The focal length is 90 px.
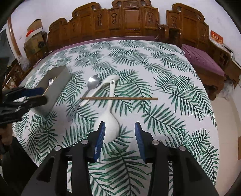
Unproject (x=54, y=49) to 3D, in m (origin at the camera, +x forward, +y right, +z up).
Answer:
(1.359, -1.377, 1.095)

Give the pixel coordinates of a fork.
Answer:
(51, 82)

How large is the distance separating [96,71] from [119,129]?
0.25 m

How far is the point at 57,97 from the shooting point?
269 mm

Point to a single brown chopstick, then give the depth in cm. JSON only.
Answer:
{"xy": [119, 98], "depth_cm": 23.9}

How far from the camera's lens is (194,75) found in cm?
27.7

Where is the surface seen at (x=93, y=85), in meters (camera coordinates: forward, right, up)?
(0.271, -0.078, 0.050)

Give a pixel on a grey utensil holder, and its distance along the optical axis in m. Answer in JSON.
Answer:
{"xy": [60, 79], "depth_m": 0.275}

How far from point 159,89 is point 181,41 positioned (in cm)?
62.7

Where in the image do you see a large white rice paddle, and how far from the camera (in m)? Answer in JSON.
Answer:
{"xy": [110, 123], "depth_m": 0.183}

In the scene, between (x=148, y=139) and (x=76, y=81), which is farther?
(x=76, y=81)

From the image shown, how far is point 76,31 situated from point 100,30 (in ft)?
1.44

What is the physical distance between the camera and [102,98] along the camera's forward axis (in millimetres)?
245

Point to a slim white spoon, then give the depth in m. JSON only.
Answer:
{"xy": [107, 79], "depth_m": 0.271}

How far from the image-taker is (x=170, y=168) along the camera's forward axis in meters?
0.12

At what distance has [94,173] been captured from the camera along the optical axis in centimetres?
13.7

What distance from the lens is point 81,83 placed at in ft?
0.99

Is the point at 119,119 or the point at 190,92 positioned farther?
the point at 190,92

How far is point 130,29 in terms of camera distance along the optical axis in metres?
0.95

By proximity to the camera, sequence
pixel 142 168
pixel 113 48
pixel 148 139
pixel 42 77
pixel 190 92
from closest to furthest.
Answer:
1. pixel 148 139
2. pixel 142 168
3. pixel 190 92
4. pixel 42 77
5. pixel 113 48

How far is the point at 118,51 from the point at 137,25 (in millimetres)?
904

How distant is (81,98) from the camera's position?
257mm

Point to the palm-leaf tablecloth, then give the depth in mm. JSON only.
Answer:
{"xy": [165, 72], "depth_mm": 295}
